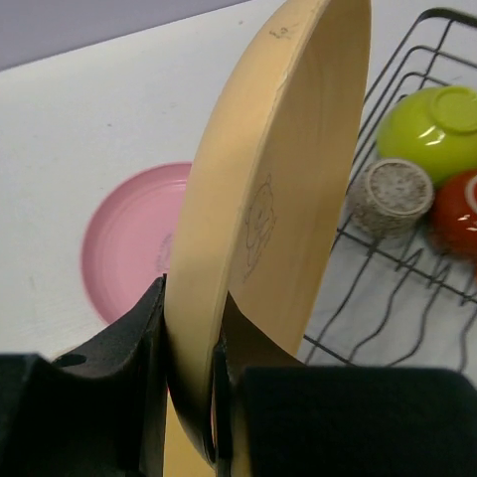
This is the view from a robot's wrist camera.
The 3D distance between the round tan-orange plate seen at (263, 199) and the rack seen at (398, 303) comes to 255mm.
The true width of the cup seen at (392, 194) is 75mm.
